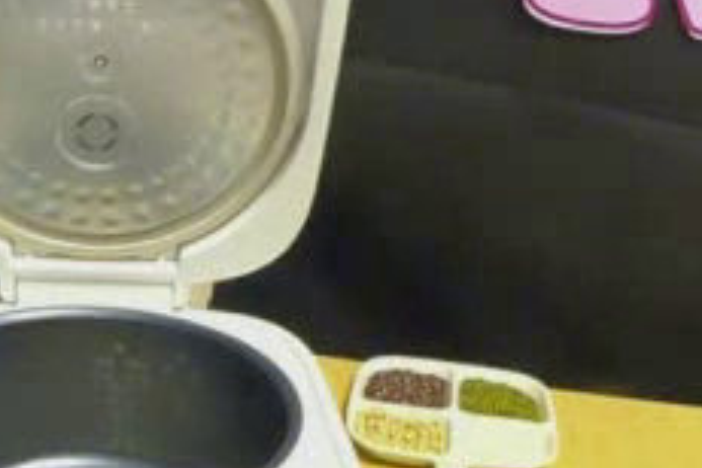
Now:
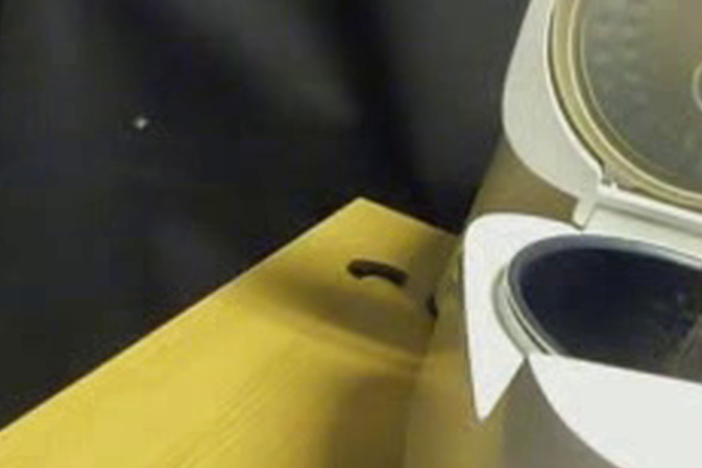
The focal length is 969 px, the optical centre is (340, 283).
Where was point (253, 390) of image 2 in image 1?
out of view
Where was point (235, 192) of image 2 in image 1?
out of view
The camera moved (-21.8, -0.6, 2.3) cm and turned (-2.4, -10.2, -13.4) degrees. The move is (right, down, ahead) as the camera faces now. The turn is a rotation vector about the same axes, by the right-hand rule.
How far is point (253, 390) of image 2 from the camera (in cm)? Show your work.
In image 1: out of view, so can't triangulate
Depth by eye ≈ 56.4 cm
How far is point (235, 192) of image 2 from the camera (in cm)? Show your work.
In image 1: out of view, so can't triangulate
Depth by eye ≈ 96.5 cm
